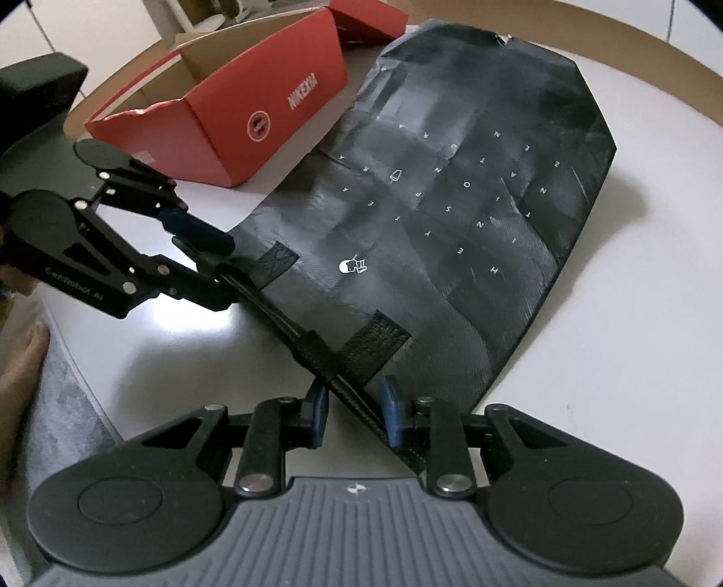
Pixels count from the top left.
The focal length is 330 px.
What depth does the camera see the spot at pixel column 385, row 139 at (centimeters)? about 23.9 cm
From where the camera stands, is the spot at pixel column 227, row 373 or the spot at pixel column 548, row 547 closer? the spot at pixel column 548, row 547
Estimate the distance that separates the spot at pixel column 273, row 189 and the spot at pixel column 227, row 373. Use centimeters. about 16.2 cm
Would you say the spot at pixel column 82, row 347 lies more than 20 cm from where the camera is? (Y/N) Y
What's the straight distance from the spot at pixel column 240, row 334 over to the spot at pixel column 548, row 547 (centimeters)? about 21.0 cm
